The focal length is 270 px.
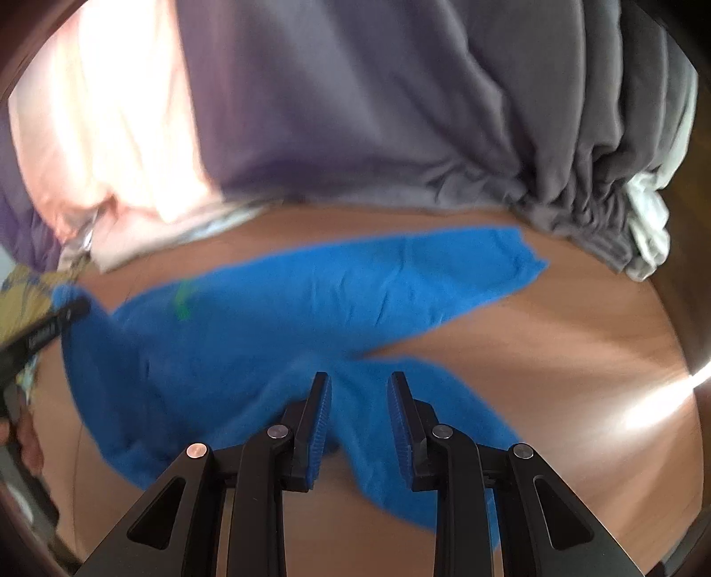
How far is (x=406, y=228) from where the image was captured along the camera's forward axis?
374 mm

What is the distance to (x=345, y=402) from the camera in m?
0.219

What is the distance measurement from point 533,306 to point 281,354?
0.284m

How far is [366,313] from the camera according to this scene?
0.282m

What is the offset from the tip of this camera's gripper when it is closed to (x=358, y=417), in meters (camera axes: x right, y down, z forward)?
(-0.001, 0.057, 0.084)

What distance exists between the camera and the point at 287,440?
0.234 ft

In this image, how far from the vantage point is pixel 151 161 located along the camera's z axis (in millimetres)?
290

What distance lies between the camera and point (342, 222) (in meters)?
0.389

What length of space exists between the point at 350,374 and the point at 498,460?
0.176 m

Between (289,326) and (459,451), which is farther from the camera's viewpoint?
(289,326)

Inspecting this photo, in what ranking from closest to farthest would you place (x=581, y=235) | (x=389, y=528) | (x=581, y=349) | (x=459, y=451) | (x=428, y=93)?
(x=459, y=451) → (x=389, y=528) → (x=581, y=349) → (x=428, y=93) → (x=581, y=235)

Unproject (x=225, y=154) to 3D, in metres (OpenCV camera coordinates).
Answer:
(-0.195, -0.220, 0.328)

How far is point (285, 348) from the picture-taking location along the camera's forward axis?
0.813 feet

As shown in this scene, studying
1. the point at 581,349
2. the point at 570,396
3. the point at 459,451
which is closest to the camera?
the point at 459,451

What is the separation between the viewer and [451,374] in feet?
0.771

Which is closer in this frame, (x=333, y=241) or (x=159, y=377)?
(x=159, y=377)

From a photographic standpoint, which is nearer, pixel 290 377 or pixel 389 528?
pixel 389 528

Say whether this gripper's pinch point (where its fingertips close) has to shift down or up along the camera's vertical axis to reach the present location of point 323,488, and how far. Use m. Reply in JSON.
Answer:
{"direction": "down", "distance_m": 0.113}

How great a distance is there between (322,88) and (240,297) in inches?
10.29

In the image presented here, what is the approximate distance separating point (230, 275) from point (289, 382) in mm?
171

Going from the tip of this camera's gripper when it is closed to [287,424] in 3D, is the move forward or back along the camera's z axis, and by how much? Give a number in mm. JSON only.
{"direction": "back", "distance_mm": 48}

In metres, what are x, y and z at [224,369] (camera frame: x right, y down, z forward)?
(-0.123, 0.061, 0.228)

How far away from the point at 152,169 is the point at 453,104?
17.66 inches

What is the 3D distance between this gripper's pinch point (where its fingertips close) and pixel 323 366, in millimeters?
114

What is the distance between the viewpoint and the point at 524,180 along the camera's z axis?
1.172 feet

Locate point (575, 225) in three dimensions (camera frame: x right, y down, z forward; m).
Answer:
(0.360, -0.129, 0.338)

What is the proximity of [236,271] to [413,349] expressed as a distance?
0.761 ft
